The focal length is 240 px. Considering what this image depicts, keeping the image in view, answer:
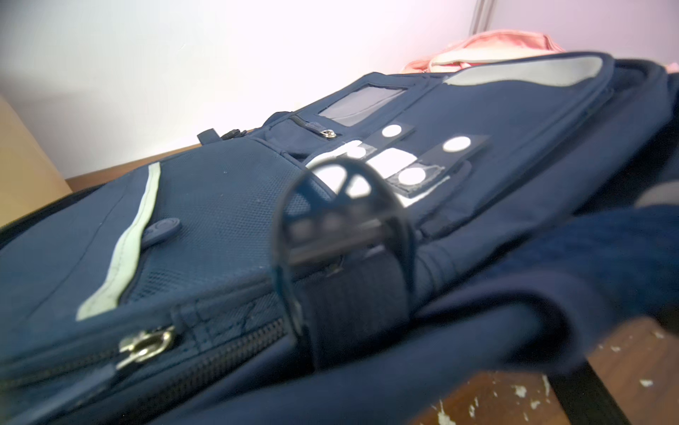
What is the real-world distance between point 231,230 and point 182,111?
0.410 meters

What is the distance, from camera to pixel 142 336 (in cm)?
7.0

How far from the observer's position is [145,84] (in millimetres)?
380

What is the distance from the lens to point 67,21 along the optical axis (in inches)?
12.64

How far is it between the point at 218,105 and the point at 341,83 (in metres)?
0.245

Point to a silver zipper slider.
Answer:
[147,345]

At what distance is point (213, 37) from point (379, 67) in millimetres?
320

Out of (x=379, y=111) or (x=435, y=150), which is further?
(x=379, y=111)

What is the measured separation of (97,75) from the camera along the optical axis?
35.8 cm

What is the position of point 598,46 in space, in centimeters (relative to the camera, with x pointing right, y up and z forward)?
(44.6, 27.3, 40.6)

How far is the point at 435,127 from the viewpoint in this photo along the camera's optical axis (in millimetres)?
151

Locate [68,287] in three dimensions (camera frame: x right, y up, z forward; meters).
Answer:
(-0.109, -0.027, 0.095)

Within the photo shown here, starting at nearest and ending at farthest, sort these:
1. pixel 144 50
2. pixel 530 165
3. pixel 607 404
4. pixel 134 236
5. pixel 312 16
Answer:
pixel 530 165 → pixel 134 236 → pixel 607 404 → pixel 144 50 → pixel 312 16

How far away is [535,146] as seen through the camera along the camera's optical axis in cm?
10.1

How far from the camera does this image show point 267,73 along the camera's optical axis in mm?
433

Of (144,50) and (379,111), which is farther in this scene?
(144,50)

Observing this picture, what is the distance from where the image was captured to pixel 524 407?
0.474 ft

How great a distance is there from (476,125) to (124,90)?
502 mm
